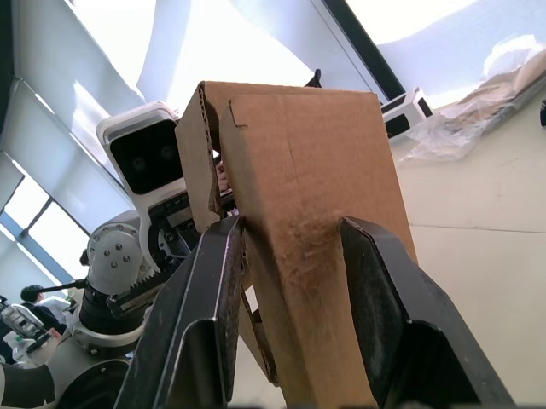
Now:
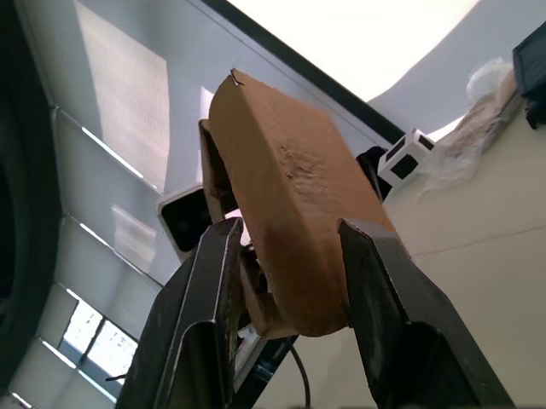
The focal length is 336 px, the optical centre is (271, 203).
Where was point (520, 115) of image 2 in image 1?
[534, 106]
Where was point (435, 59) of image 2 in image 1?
[464, 16]
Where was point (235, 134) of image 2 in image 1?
moved
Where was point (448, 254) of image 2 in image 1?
[417, 230]
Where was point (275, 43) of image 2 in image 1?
out of view
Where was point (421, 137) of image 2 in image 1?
[421, 100]
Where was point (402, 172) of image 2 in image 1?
[391, 131]
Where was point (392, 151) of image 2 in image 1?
[387, 106]
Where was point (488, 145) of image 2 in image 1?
[490, 128]
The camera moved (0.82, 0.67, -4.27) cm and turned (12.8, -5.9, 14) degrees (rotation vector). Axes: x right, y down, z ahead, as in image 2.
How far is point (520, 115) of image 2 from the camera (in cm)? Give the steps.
In image 1: (534, 106)
Lens distortion: too large to triangulate
Depth ~ 48.8 cm
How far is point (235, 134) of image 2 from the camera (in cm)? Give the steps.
In image 1: it moved, so can't triangulate
Depth ~ 12.0 cm
